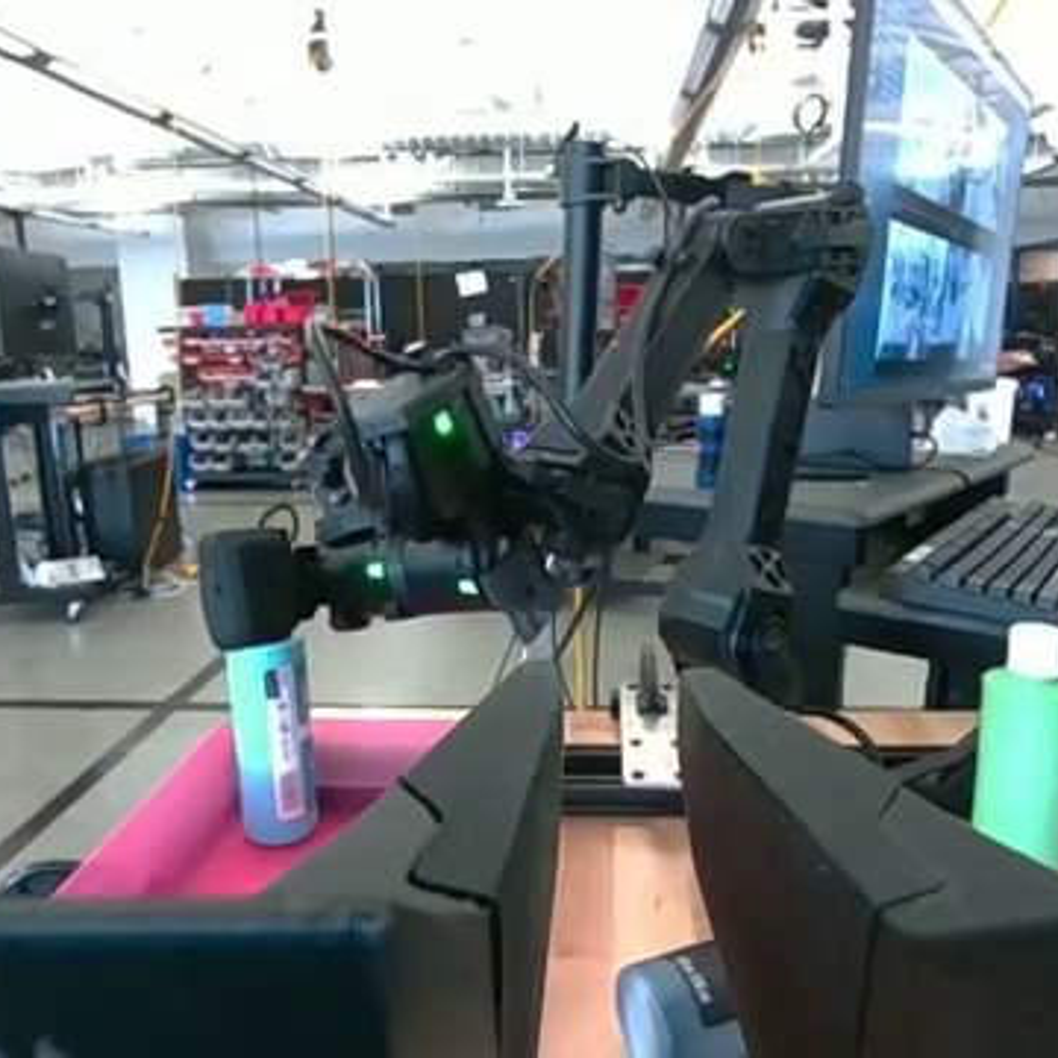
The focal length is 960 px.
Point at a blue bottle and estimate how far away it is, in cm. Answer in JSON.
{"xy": [268, 689], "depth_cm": 58.8}
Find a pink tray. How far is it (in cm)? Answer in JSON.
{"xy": [177, 850], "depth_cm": 56.9}
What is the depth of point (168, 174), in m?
5.151
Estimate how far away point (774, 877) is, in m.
0.076
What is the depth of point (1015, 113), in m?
1.182
